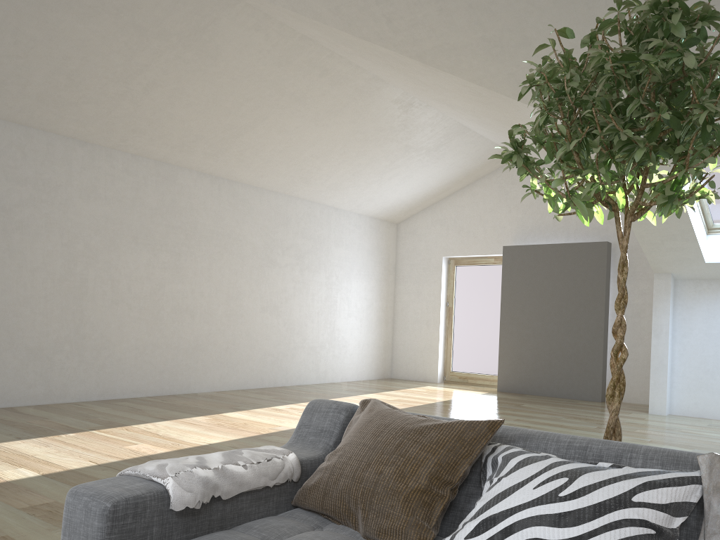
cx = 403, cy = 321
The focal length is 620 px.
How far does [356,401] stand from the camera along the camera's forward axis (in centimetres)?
769

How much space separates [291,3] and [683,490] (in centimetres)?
489

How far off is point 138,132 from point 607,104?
20.4 ft

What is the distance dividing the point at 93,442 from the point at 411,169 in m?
6.11

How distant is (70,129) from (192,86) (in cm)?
135

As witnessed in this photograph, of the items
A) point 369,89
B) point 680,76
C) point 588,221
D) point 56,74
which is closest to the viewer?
point 680,76

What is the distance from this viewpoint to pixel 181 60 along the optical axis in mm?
5853

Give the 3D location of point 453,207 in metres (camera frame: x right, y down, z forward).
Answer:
(0.84, -1.94, 10.53)

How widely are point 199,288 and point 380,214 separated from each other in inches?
148

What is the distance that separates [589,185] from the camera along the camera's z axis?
1893 mm

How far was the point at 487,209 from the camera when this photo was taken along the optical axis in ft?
33.3

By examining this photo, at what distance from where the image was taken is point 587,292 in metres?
8.82

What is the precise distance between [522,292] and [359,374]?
3036 mm

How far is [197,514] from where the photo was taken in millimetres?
1592

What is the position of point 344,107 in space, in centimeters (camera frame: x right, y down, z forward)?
(-68, -250, 729)

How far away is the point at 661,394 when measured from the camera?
24.8 ft

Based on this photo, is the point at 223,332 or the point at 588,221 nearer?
the point at 588,221

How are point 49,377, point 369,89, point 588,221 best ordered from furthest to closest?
point 369,89 → point 49,377 → point 588,221

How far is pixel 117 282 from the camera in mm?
6959

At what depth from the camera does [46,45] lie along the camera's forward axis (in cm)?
526

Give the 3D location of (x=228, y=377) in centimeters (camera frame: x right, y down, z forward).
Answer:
(-231, 74, 825)

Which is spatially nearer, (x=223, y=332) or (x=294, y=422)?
(x=294, y=422)

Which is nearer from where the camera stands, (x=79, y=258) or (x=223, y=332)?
(x=79, y=258)
